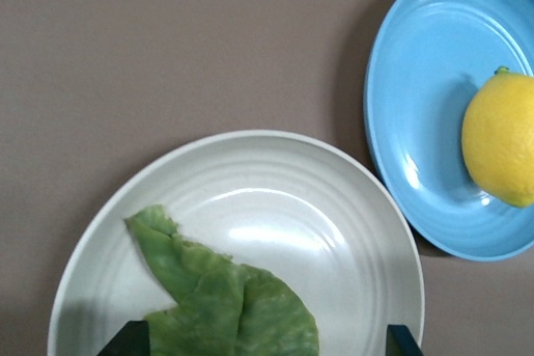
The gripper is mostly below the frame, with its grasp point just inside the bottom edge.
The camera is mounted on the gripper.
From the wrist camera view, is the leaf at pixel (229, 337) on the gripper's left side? yes
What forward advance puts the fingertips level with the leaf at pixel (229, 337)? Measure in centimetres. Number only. 3.4
